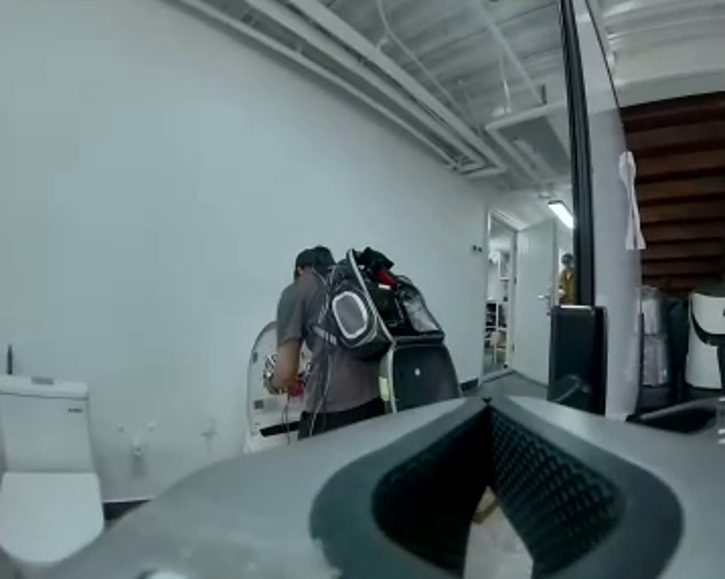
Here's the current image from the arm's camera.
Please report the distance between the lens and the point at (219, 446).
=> 1729 millimeters.
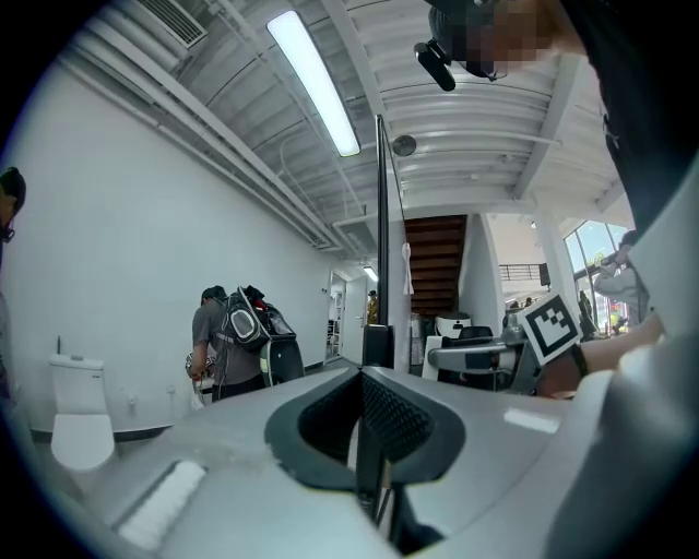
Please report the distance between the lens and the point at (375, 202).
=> 2173 millimeters.
